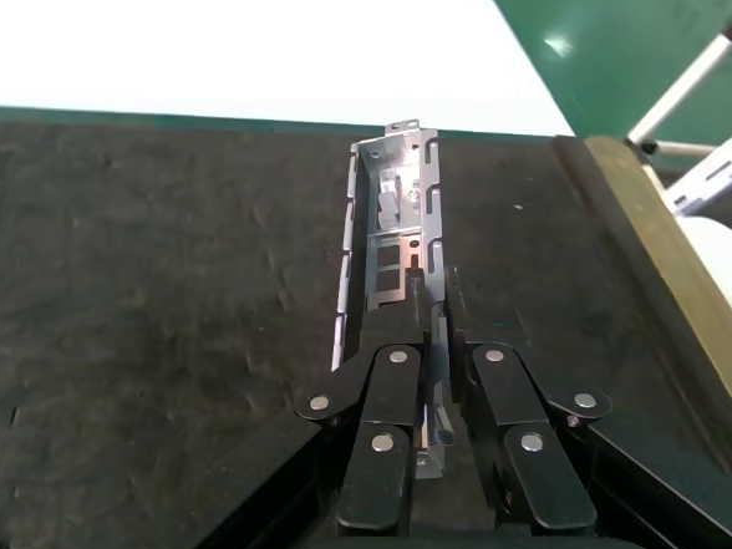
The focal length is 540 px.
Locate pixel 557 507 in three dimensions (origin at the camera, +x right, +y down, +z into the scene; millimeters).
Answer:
(28, 34, 76)

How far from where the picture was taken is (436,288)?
162 mm

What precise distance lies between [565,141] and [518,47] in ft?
1.222

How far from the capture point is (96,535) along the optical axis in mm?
164

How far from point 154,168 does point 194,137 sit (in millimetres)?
27

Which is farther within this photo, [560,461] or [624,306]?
[624,306]

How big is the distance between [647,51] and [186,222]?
204.7 centimetres

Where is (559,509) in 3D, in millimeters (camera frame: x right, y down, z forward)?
(28, 34, 76)

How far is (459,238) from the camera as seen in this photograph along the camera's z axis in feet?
0.910

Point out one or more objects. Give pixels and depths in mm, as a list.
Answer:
- black container [100,303]: 204 mm

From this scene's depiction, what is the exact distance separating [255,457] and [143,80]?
1.027ft

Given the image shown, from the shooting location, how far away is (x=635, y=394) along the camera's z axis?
257mm

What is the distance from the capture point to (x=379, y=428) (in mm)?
96

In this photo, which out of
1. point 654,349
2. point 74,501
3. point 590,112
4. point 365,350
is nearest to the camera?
point 365,350

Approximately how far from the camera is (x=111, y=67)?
0.328 m

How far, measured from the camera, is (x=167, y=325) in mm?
207

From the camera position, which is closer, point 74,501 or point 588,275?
point 74,501

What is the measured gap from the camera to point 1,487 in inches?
6.51
